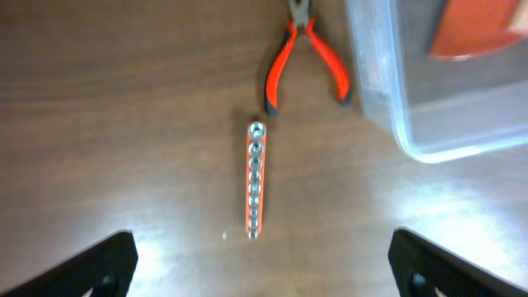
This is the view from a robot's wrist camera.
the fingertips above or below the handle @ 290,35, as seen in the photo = below
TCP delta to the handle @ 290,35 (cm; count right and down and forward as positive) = 2.3, -5.8, 18.5
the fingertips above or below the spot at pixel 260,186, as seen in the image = below
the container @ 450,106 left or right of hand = right
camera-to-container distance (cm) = 26.0
